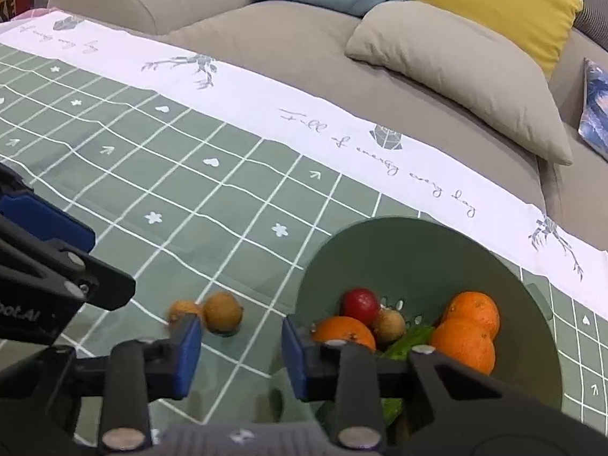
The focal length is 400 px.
Does the brown fruit at x=223, y=312 surpass 5 cm in width? Write 1 for yes and 0 for no.
Answer: 0
I'd like the distance from the camera to the orange at x=336, y=327.
Answer: The camera is 24.9 cm from the orange at x=336, y=327.
Tell me how far into the scene the brown fruit at x=223, y=312 sits, measured from the camera.
Answer: Close to 25.8 cm.
